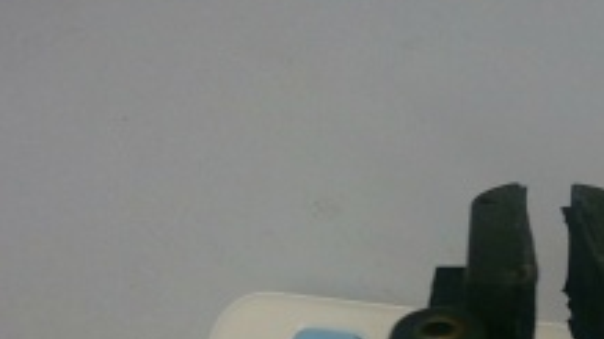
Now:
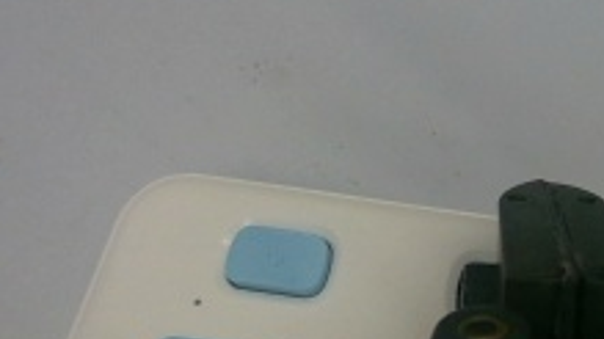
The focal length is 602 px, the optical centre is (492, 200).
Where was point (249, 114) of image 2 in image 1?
[310, 241]
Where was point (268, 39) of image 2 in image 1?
[326, 182]
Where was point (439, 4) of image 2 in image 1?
[457, 144]
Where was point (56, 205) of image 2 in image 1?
[170, 318]
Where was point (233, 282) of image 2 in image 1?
out of view
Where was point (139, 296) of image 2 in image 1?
out of view
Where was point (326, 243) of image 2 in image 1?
out of view
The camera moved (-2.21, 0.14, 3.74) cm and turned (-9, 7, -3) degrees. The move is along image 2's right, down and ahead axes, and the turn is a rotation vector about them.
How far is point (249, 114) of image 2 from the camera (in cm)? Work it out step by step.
Same point in image 1: (310, 241)
Lens distortion: small
Without the rotation = (310, 241) rotated by (9, -7, 3) degrees = (226, 134)
Disparity in x = 226 − 249 = -23 px
Pixels from centre = 226 − 492 = -266 px
Depth = (focal length × move right − pixels from centre × move ahead) / disparity = (602 × (-2.21) − (-266) × 3.74) / (-23) = (-1330.42 − (-994.84)) / (-23) = -335.58 / (-23) = 14.6 cm
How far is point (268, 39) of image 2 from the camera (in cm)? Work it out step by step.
Same point in image 1: (326, 182)
Lens distortion: small
Without the rotation = (326, 182) rotated by (9, -7, 3) degrees = (243, 72)
Disparity in y = 72 − 39 = 33 px
Pixels from centre = 72 − 200 = -128 px
Depth = (focal length × move down − pixels from centre × move ahead) / disparity = (602 × 0.14 − (-128) × 3.74) / 33 = (84.28 − (-478.72)) / 33 = 563 / 33 = 17.1 cm
